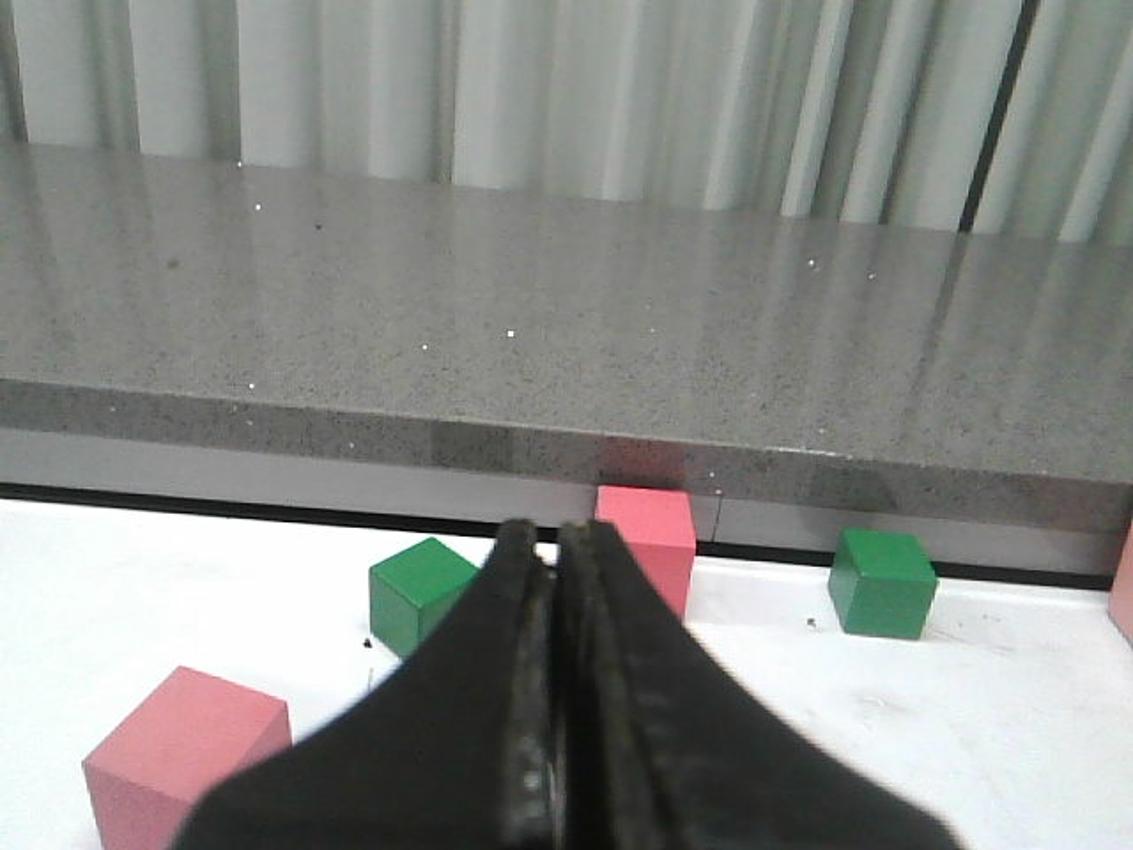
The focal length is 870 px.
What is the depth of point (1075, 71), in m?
1.073
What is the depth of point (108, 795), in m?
0.359
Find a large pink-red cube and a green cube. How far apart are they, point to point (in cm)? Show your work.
Large pink-red cube: at (202, 726), depth ≈ 37.7 cm
Green cube: at (882, 579), depth ≈ 53.3 cm
Offset across the image ≈ 35.0 cm
Depth offset = 53.3 - 37.7 = 15.6 cm
Distance = √(offset across the image² + depth offset²) = √(35.0² + 15.6²) = 38.3 cm
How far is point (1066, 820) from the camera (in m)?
0.442
